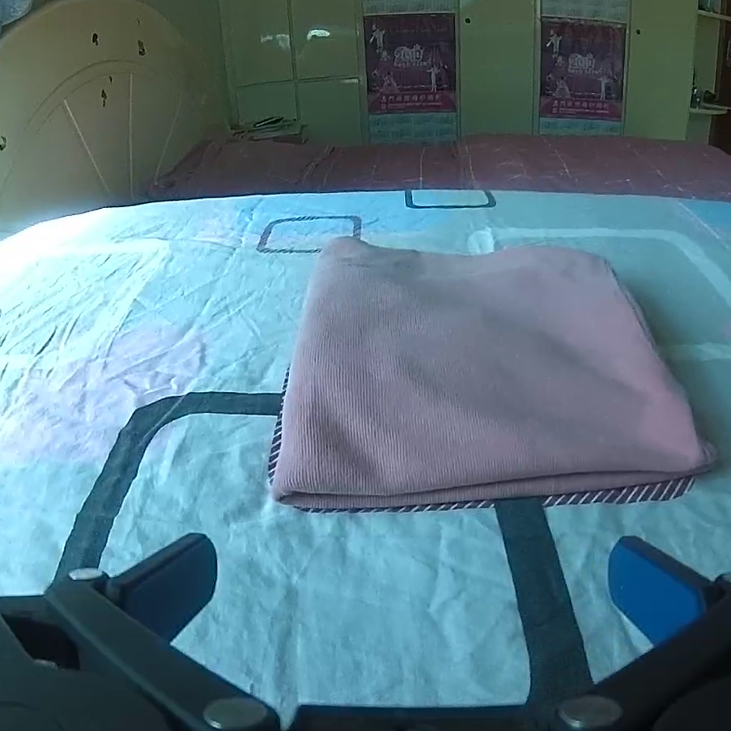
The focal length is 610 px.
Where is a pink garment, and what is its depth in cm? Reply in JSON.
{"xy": [479, 375], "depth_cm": 37.2}
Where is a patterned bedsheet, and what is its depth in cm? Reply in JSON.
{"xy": [26, 415], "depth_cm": 36.9}
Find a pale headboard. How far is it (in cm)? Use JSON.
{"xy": [82, 108], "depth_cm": 114.2}
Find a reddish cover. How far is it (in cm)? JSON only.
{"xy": [471, 164], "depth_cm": 167.1}
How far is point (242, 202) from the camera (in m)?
0.716
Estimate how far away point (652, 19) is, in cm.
214.3
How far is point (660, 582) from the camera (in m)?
0.110
